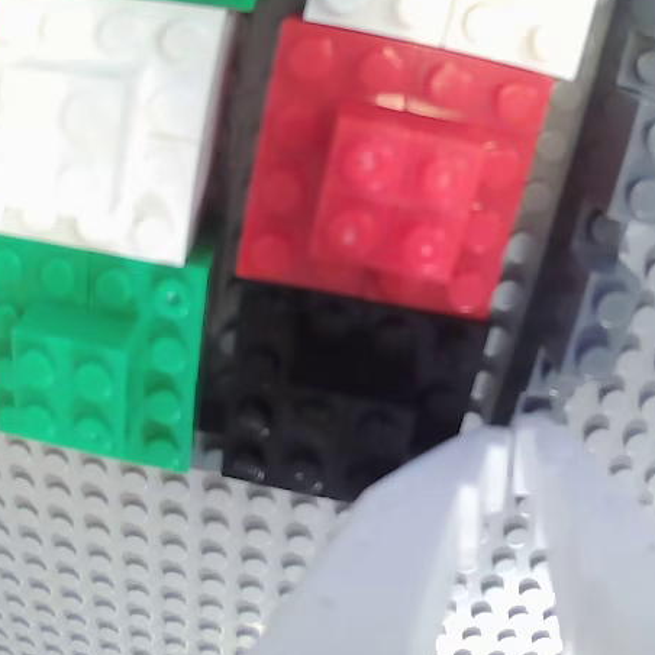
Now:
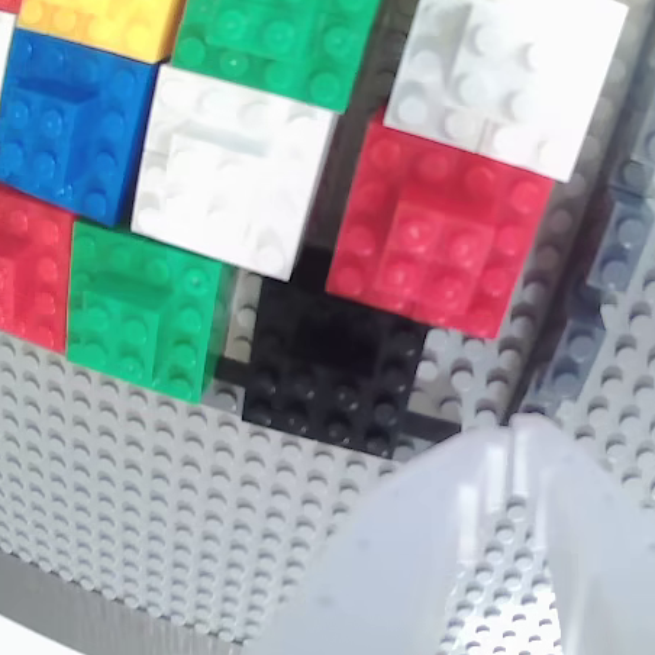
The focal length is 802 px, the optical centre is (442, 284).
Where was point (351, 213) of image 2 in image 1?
[265, 156]
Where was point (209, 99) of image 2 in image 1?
[56, 17]
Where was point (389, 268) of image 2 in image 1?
[330, 223]
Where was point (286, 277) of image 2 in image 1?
[180, 260]
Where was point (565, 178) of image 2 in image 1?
[570, 75]
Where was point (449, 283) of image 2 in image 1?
[426, 234]
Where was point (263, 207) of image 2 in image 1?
[138, 162]
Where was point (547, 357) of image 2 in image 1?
[556, 330]
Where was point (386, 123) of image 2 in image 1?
[308, 18]
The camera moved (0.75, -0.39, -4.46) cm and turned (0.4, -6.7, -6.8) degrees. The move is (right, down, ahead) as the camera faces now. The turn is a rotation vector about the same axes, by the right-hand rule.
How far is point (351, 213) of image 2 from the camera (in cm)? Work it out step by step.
Same point in image 1: (265, 156)
Lens distortion: too large to triangulate
Depth by eye: about 13.5 cm
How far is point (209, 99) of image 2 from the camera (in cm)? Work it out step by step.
Same point in image 1: (56, 17)
Lens distortion: too large to triangulate
Depth by eye: about 12.5 cm
